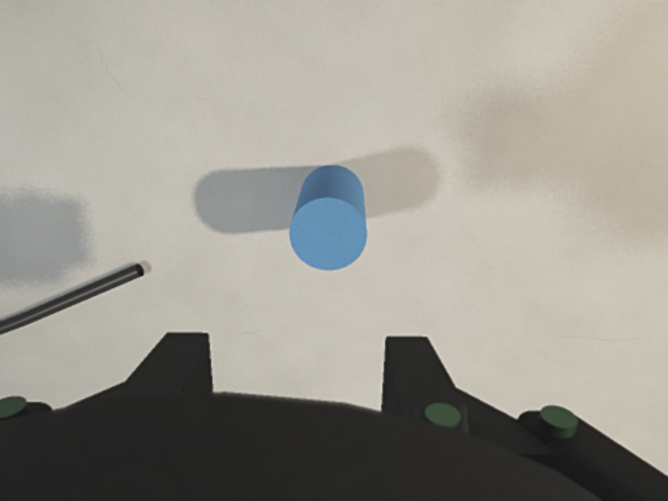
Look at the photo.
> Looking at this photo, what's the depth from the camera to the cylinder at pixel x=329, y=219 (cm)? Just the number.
15.2
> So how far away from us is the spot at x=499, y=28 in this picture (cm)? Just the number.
16.7
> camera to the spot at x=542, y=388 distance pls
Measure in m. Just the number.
0.221
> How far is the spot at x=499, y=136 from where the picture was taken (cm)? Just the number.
18.0
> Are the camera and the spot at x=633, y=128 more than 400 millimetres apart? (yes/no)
No.
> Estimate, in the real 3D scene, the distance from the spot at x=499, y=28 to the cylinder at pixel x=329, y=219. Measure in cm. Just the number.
8.4
